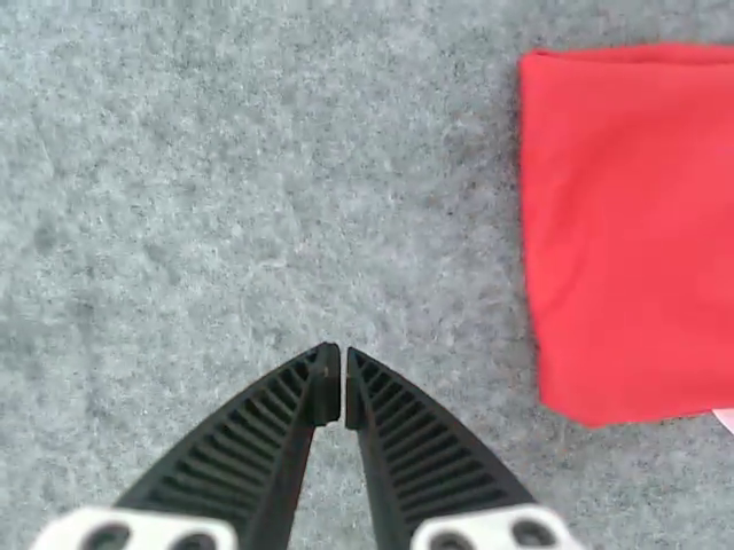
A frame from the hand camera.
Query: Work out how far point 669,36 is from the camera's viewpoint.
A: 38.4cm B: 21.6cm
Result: B
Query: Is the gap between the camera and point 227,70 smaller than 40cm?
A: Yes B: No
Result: A
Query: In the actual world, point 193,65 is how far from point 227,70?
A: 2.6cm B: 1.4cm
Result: B
